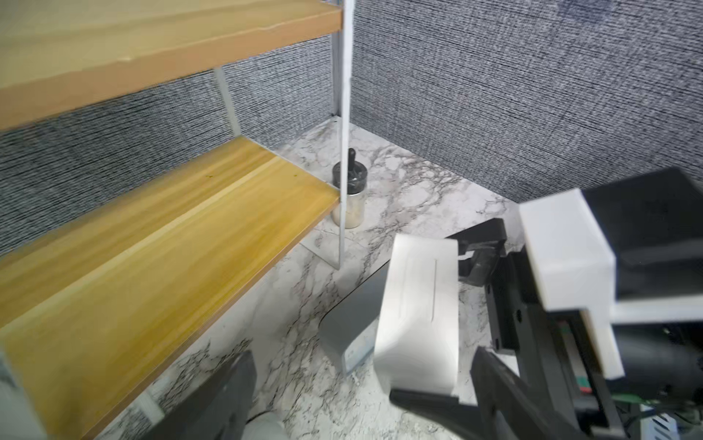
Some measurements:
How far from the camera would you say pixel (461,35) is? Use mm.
Looks like 521 mm.
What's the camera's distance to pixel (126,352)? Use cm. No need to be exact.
That's 18 cm.
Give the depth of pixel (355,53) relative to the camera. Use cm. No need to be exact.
Around 69 cm.
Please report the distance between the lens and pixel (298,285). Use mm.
Close to 397 mm.
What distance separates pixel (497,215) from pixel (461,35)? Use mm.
Straight line: 368 mm.
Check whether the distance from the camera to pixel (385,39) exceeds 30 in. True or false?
false
